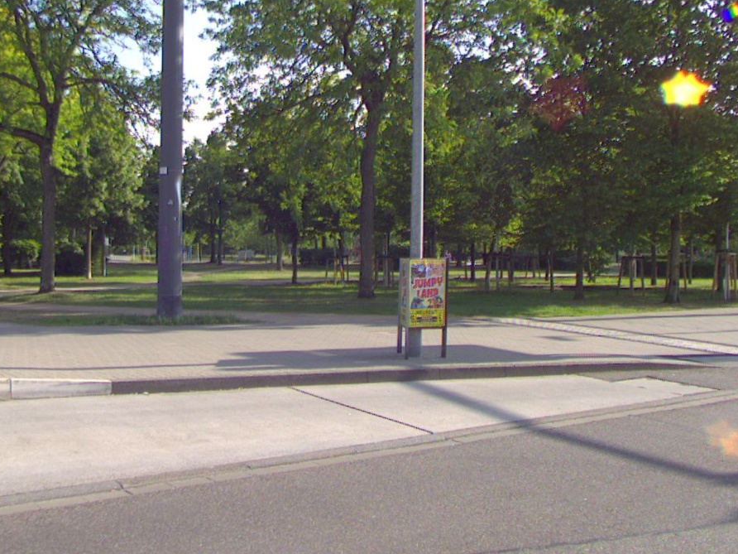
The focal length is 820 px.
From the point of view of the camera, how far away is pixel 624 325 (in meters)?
17.1

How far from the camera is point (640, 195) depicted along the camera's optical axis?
76.6ft

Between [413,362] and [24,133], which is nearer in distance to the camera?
[413,362]

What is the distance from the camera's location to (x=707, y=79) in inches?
916

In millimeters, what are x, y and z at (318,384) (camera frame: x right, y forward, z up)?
(-573, 9062, -1132)

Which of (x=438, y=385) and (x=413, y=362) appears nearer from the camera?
(x=438, y=385)

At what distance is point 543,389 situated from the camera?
9.59 meters

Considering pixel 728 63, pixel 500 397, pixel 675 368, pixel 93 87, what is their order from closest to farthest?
pixel 500 397
pixel 675 368
pixel 93 87
pixel 728 63

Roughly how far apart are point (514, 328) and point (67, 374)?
9578mm

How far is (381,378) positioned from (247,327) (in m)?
4.99

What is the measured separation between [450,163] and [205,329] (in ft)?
61.3

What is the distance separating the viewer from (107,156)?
38.3 meters

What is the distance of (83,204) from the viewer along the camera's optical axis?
46.0 metres

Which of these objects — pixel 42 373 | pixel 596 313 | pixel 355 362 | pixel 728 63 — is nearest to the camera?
pixel 42 373

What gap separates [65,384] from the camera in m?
7.76

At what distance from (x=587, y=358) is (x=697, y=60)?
13.4 metres

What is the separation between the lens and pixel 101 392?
7830 mm

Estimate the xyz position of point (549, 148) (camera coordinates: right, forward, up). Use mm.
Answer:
(4637, 22764, 3268)

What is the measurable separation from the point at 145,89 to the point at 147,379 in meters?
13.7

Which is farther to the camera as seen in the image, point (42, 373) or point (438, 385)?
point (438, 385)

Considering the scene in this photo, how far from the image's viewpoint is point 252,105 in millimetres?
21345

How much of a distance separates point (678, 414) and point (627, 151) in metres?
18.1

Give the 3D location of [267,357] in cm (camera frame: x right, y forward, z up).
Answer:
(-126, 1008, -95)
